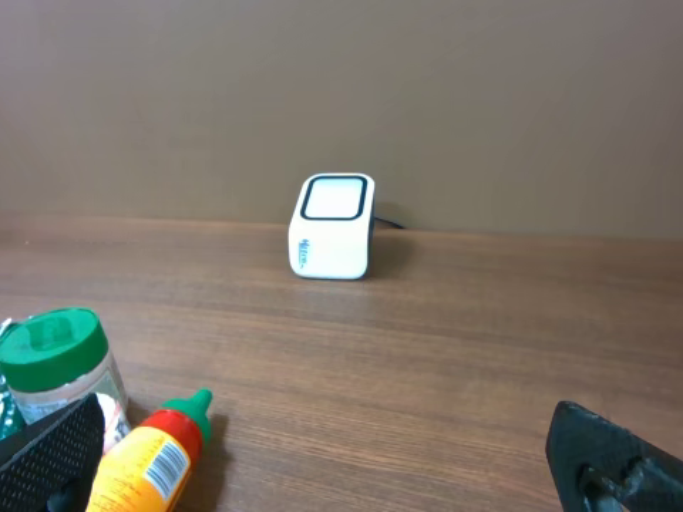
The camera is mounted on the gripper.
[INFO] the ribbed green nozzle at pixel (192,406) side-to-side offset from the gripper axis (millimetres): left 92
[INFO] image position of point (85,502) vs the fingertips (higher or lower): lower
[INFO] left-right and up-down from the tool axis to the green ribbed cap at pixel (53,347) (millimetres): left 180, down 109
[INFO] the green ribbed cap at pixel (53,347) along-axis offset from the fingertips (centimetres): 17
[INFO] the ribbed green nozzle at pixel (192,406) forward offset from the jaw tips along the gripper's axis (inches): 7
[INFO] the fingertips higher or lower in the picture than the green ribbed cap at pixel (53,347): lower
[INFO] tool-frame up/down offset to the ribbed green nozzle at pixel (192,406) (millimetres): down 154
